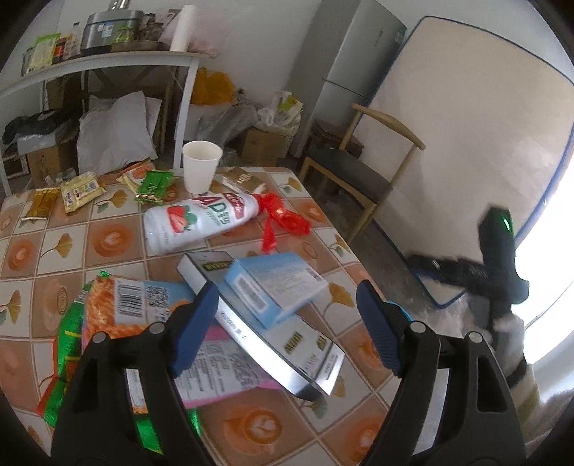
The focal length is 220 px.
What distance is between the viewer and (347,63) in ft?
4.322

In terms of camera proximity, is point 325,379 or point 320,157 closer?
point 325,379

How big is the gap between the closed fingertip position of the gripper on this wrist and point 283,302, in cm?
7.3

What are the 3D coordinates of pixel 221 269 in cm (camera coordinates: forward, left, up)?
(23.5, 7.4, -4.5)

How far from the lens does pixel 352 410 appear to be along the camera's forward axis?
0.190 m

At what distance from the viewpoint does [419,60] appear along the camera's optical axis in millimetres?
1069

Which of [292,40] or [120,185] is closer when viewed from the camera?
[120,185]

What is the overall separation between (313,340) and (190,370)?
13.4 centimetres

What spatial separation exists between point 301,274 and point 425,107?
153.9 centimetres

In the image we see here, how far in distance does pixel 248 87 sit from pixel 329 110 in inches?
31.71

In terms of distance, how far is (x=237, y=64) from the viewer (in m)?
1.547

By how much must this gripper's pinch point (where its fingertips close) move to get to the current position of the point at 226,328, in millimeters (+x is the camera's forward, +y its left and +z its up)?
(64, 60, -63)

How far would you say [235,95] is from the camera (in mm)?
1632

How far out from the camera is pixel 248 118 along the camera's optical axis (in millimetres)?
1258

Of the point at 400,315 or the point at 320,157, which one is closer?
the point at 400,315

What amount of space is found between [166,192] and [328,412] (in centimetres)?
43.3

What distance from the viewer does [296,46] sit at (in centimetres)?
158.6

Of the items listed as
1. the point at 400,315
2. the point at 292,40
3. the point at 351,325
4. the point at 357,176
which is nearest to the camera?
the point at 400,315

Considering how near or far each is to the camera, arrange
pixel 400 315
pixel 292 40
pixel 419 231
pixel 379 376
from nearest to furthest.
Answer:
pixel 400 315, pixel 379 376, pixel 419 231, pixel 292 40

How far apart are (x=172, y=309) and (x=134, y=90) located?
1754 mm

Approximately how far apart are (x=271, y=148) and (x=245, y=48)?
3.531ft

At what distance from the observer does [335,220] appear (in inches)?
54.84

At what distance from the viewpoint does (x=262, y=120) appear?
136.0 cm

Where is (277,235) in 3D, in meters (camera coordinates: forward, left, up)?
(0.387, 0.018, -0.013)

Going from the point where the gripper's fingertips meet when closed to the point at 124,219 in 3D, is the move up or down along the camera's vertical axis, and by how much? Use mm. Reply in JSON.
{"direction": "up", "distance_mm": 50}

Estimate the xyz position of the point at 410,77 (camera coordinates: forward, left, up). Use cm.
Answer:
(117.2, -91.8, 112.8)

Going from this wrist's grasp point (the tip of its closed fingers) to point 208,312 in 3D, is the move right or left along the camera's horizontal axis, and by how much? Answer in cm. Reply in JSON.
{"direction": "left", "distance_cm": 3.9}
